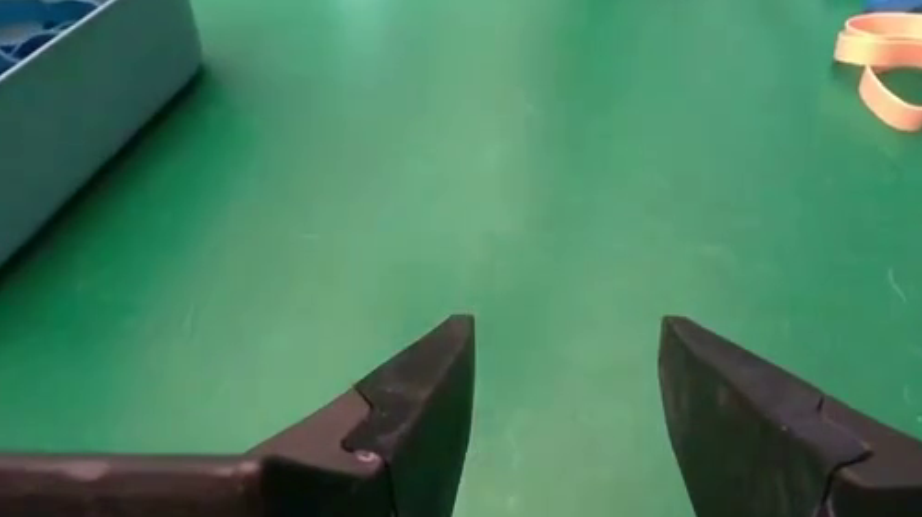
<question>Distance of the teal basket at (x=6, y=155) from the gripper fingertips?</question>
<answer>~0.273 metres</answer>
